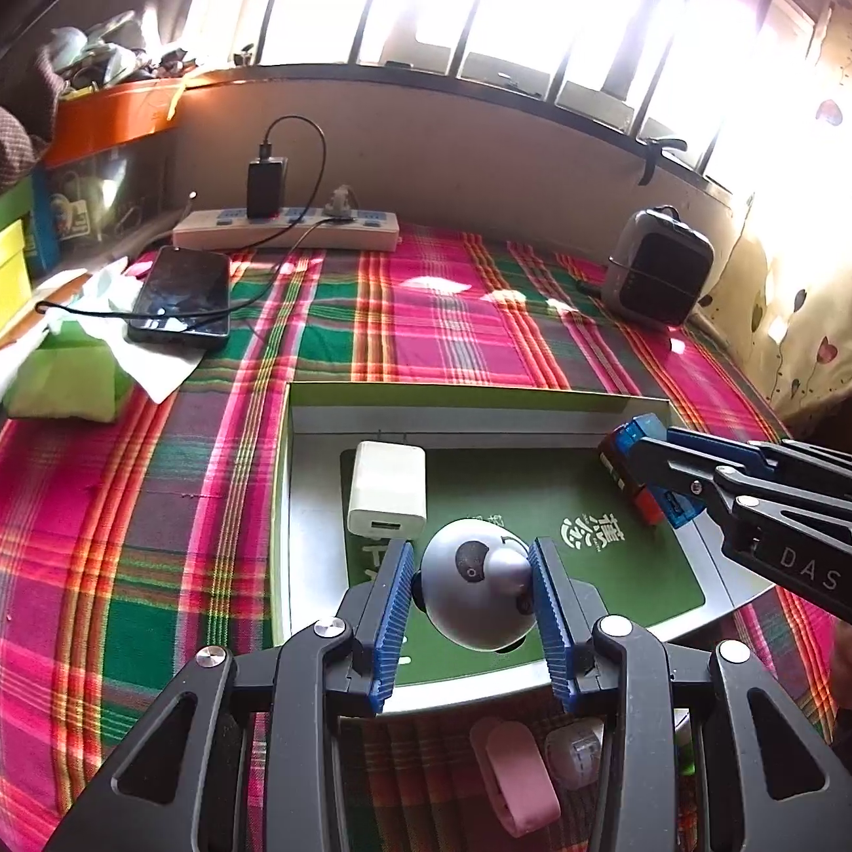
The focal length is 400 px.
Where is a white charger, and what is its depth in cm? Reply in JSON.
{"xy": [387, 501], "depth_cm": 16.4}
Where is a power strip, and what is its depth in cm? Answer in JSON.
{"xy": [204, 229], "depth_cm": 31.2}
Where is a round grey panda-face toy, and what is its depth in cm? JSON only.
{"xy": [474, 563], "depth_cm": 11.5}
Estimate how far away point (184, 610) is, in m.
0.127
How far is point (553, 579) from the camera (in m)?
0.097
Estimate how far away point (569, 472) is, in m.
0.233
